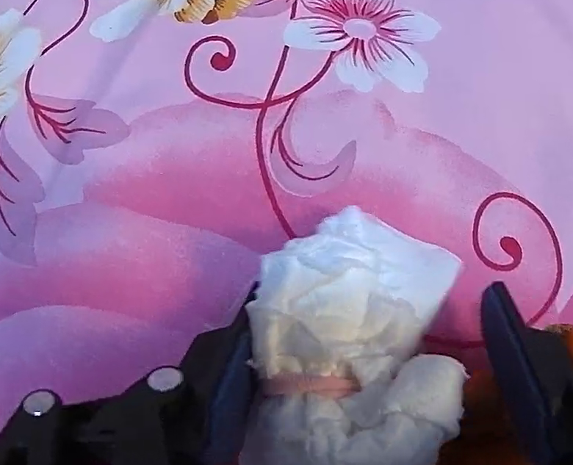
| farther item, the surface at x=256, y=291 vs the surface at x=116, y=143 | The surface at x=116, y=143 |
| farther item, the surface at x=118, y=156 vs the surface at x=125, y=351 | The surface at x=118, y=156 |
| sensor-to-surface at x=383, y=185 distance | 14.2 centimeters |
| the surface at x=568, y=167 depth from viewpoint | 14.6 centimeters |
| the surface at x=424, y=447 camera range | 8.3 centimeters |
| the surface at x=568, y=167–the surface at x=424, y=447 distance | 12.3 centimeters |
